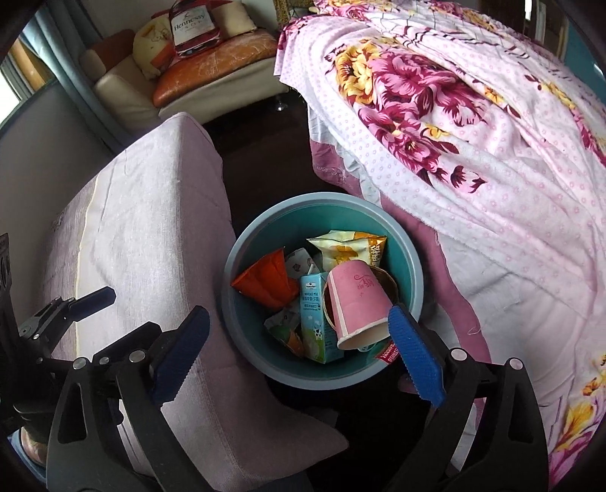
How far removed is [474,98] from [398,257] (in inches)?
8.76

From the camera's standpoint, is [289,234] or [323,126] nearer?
[289,234]

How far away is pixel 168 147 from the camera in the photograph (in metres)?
0.341

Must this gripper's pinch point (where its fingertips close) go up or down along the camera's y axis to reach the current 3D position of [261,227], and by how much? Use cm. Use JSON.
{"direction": "up", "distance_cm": 5.9}

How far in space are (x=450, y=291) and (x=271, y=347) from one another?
0.233 meters

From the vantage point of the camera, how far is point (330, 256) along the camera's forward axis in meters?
0.346

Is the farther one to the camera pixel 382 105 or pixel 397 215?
pixel 397 215

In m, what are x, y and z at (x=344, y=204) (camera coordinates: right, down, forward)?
(0.059, -0.052, 0.293)

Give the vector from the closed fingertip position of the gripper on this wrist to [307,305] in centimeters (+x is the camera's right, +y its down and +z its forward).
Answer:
(1.1, 4.8, 18.2)

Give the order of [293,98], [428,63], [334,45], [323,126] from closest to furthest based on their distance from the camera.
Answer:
[428,63], [334,45], [323,126], [293,98]

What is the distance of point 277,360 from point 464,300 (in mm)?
226

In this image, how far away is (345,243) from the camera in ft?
1.015

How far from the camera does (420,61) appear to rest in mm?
207

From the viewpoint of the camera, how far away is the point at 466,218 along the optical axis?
162mm

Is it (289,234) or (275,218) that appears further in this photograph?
(289,234)

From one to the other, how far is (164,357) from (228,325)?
0.193 m

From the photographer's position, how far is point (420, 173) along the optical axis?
0.611 feet

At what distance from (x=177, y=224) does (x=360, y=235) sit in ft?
0.776

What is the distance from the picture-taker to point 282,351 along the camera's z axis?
0.982ft

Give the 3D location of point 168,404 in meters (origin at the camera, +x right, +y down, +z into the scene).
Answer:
(-0.132, 0.162, 0.167)

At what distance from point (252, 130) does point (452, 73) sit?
3.629 feet

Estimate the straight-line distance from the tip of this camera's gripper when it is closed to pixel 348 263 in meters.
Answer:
0.143

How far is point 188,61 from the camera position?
2.729 feet

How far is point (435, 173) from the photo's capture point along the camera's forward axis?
0.185m

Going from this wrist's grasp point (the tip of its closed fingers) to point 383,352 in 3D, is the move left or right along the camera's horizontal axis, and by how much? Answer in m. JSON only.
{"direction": "right", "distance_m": 0.088}

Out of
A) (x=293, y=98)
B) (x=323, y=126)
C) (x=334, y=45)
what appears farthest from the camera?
(x=293, y=98)

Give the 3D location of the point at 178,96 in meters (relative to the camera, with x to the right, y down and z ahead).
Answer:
(-0.549, -0.677, 0.802)
